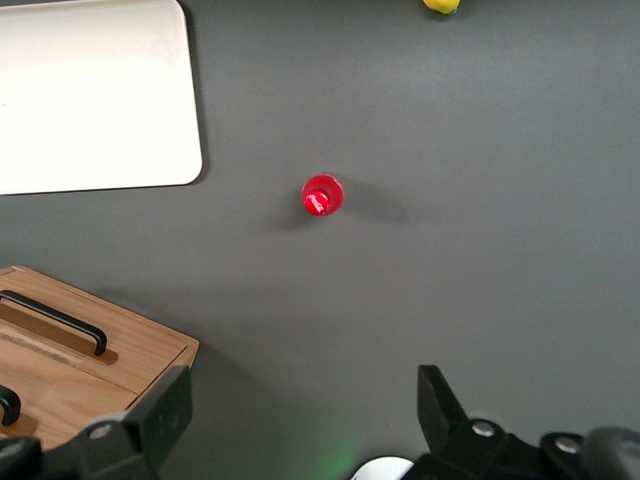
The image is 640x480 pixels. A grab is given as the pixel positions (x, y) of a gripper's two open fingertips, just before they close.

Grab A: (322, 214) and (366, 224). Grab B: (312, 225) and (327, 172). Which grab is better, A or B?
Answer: B

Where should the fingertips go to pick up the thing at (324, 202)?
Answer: [[303, 183], [342, 211]]

